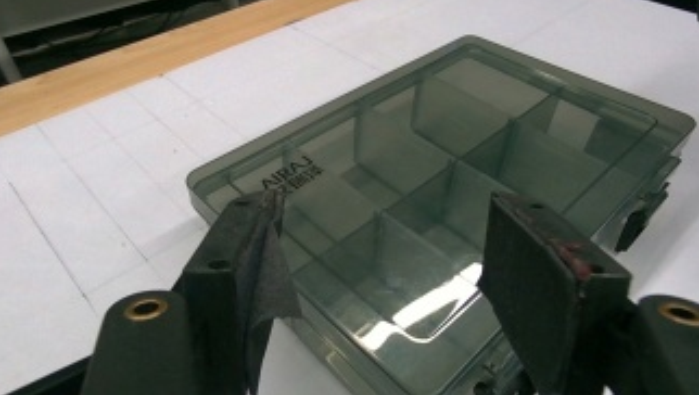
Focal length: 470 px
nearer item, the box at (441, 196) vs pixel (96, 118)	The box at (441, 196)
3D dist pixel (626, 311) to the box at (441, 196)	0.15m
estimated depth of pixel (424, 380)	0.13m
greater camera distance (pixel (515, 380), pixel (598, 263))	Pixel (515, 380)
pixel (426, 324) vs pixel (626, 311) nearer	Pixel (626, 311)
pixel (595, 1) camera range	0.46m
